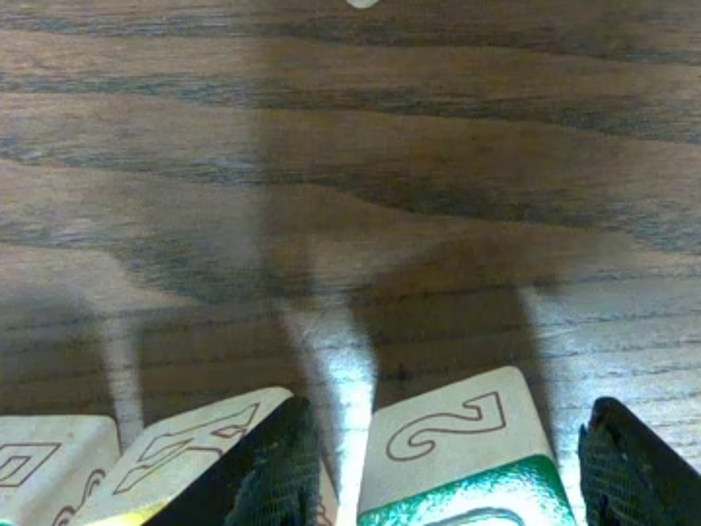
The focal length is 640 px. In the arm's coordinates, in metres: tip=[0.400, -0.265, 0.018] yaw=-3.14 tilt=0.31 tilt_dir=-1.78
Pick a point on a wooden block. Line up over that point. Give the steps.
Wooden block: pixel (464, 493)
Where the gripper would land: (437, 429)
Error right in the image ~ 0.004 m
Error up in the image ~ -0.005 m
Image right, in the arm's axes = (cos(yaw), sin(yaw)) = (cos(-3.14), sin(-3.14)) = (-1.000, -0.002)
Image up, in the arm's axes = (-sin(yaw), cos(yaw)) = (0.002, -1.000)
Move = error right * image right + error up * image up = 0.004 * (-1.000, -0.002) + (-0.005) * (0.002, -1.000) = (-0.004, 0.005) m
New position = tip + move = (0.400, -0.265) + (-0.004, 0.005) = (0.396, -0.260) m
Distance to move = sqrt((-0.004)**2 + 0.005**2) = 0.006 m
Lined up to begin with (within 0.02 m)? 0.006 < 0.02, so yes
